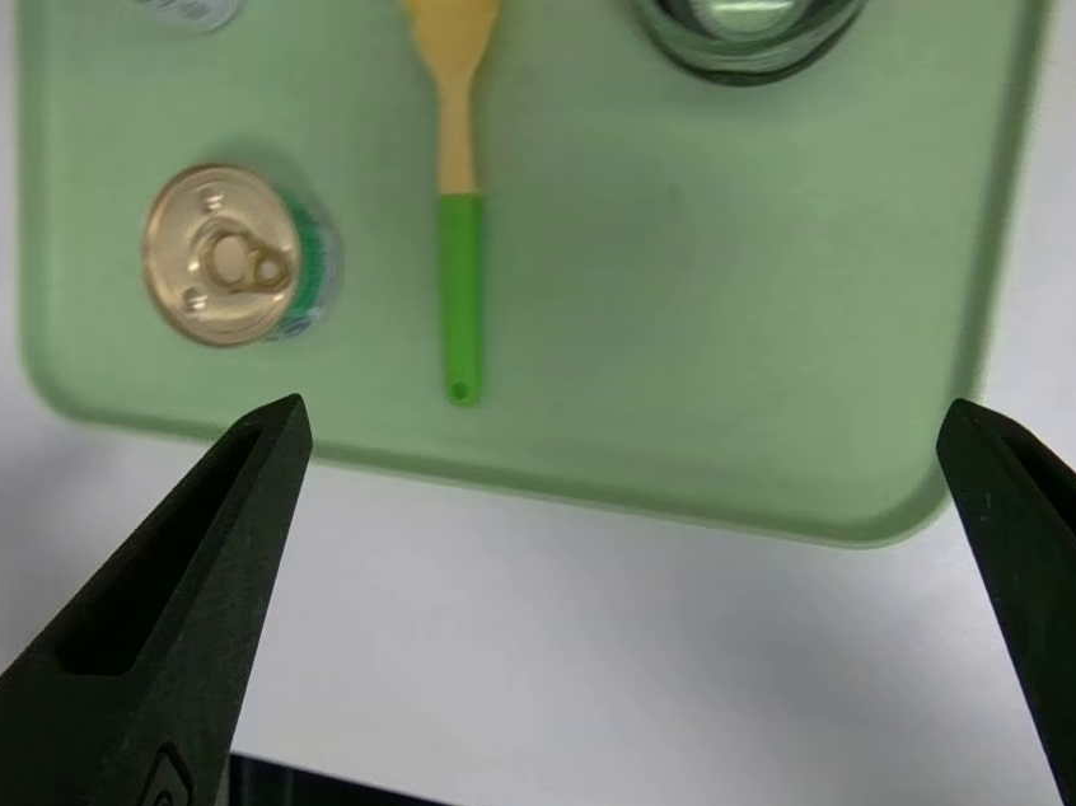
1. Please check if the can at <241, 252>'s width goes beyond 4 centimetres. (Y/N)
Y.
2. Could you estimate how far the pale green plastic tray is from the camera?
Around 28.6 centimetres.
